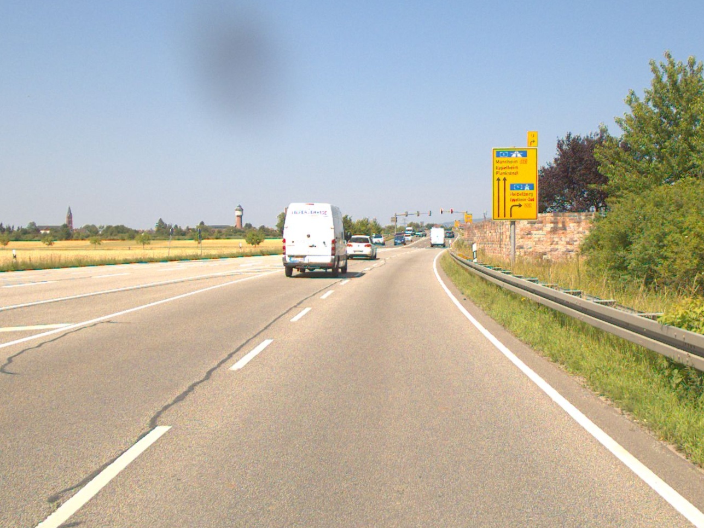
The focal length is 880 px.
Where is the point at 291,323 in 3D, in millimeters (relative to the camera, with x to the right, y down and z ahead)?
(-1072, 1011, 15855)

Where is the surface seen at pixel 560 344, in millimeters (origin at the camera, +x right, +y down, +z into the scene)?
(2858, 1059, 12022)

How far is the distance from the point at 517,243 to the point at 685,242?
68.6 ft

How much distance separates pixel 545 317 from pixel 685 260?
636 centimetres

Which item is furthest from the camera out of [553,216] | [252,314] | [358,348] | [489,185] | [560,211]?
[560,211]

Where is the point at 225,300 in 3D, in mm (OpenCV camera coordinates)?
(-2996, 819, 21166)

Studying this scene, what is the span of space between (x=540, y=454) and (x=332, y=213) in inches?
1008

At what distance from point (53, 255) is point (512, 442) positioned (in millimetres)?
46671

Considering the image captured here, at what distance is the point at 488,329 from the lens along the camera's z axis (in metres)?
14.9

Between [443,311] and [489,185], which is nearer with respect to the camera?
[443,311]

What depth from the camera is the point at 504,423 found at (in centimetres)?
741

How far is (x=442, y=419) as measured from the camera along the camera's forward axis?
762 centimetres

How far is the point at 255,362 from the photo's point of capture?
1098 centimetres

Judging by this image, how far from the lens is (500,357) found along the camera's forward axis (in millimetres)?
11490

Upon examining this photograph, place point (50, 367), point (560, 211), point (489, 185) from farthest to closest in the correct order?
point (560, 211)
point (489, 185)
point (50, 367)

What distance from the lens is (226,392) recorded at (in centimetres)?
883

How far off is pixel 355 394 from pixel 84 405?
2537 millimetres

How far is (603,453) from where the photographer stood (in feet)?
21.1

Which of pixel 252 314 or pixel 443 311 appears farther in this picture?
pixel 443 311

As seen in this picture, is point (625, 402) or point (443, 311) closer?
point (625, 402)

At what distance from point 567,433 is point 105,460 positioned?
3506 millimetres

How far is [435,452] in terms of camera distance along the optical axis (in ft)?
21.0

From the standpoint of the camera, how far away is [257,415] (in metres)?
7.79
